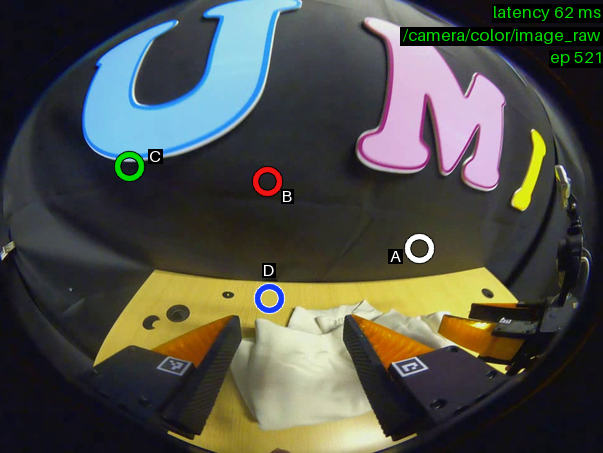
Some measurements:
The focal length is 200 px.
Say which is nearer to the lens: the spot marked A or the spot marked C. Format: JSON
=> {"value": "spot marked C"}
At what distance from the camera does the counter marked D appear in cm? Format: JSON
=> {"value_cm": 39.2}
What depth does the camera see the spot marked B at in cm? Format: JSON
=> {"value_cm": 24.7}
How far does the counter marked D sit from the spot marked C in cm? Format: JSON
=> {"value_cm": 38.2}
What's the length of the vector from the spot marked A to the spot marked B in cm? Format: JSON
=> {"value_cm": 33.4}
